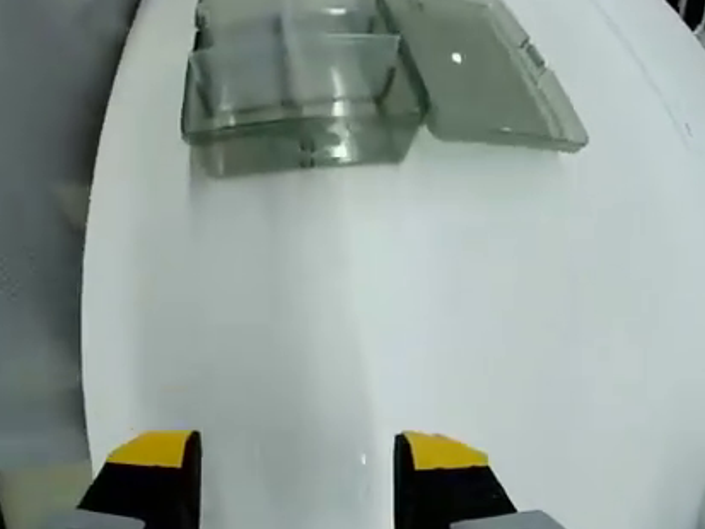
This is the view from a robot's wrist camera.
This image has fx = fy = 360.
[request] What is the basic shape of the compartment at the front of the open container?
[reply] Roughly rectangular
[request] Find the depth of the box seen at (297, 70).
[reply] Roughly 7.1 inches
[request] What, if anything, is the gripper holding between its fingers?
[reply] The gripper isn't holding anything.
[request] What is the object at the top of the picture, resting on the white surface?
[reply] It is an open, see-through plastic box with compartments and a lid.
